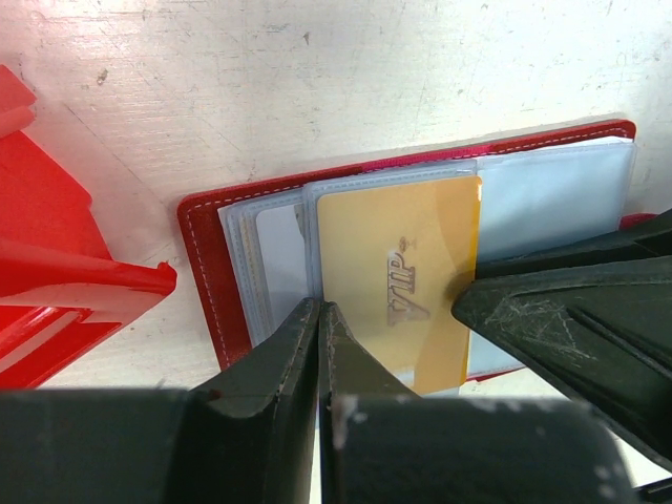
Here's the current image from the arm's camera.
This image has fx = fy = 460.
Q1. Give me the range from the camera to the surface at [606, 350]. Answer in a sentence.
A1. The camera is 0.142 meters from the surface at [606, 350].

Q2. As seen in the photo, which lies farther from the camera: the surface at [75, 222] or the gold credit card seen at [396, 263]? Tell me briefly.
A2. The gold credit card seen at [396, 263].

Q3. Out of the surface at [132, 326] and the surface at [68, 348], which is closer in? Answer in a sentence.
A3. That's the surface at [68, 348].

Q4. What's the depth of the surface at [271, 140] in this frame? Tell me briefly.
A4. 0.135 meters.

